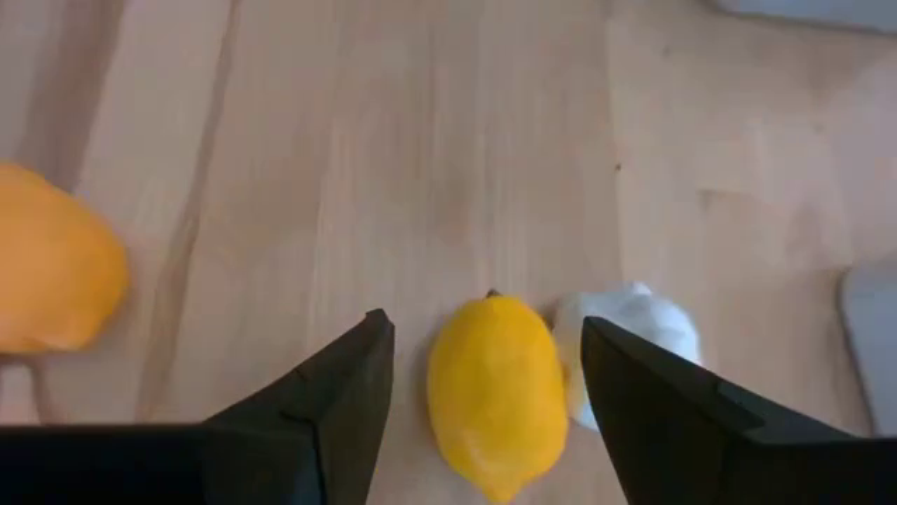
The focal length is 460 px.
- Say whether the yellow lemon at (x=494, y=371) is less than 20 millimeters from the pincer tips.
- No
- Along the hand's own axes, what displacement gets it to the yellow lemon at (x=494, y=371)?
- Right by 4 millimeters, down by 33 millimeters and forward by 31 millimeters
